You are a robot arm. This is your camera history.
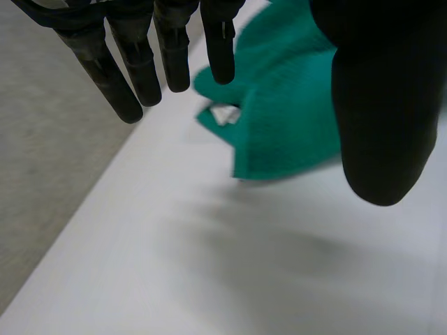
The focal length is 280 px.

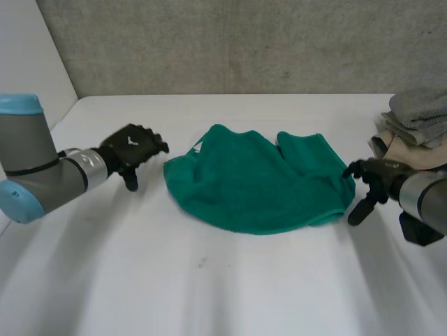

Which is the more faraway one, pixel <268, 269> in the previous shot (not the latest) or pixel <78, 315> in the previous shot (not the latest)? Pixel <78, 315> in the previous shot (not the latest)
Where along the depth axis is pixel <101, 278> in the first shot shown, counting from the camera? 36.1 centimeters
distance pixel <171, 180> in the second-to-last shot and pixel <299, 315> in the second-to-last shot 26.9 centimeters
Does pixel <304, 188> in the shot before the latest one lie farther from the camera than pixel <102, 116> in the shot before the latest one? No
